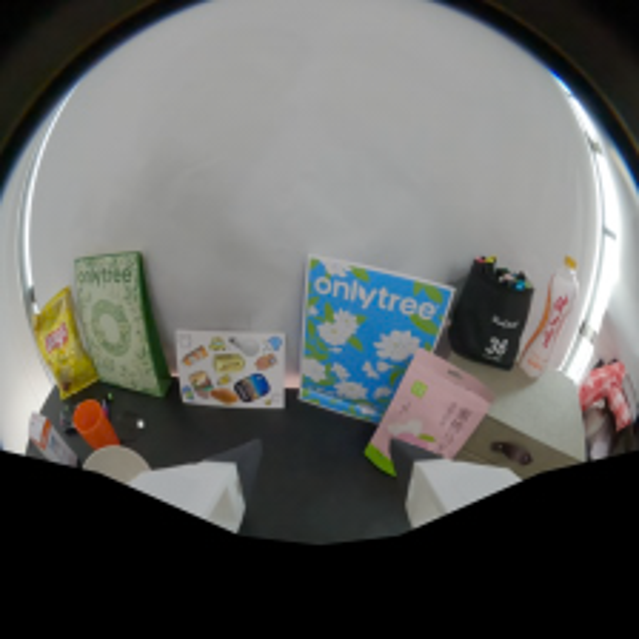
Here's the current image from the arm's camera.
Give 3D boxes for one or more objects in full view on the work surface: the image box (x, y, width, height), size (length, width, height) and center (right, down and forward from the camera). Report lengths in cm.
pink package: [365, 348, 129, 126]; [13.0, 7.3, 19.6]; [15.2, 16.7, 31.8] cm

